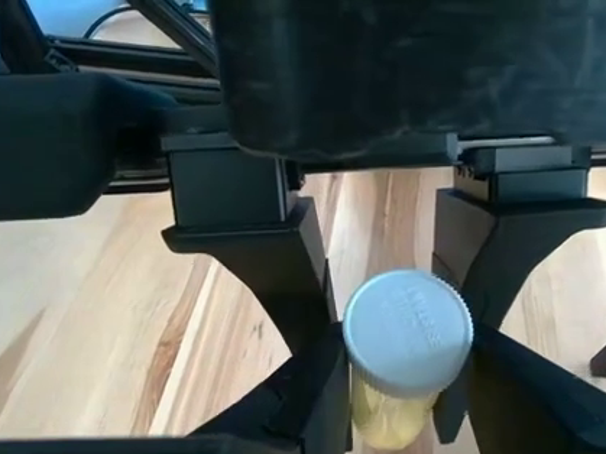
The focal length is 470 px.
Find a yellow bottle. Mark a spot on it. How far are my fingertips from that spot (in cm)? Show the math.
Where the fingertips would meet: pixel (411, 339), depth ~ 10.9 cm
Yellow bottle: pixel (407, 314), depth ~ 9.8 cm
Ahead = object depth - fingertip depth = 9.8 - 10.9 = -1.1 cm
Right of the fingertips ~ -0.2 cm
Down from the fingertips ~ -0.7 cm
Distance = sqrt(ahead**2 + right**2 + down**2) = sqrt((-1.1)**2 + (-0.2)**2 + (-0.7)**2) = 1.3 cm
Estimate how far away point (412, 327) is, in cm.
9.6
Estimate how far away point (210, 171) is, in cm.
9.3
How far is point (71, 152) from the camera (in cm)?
8.2
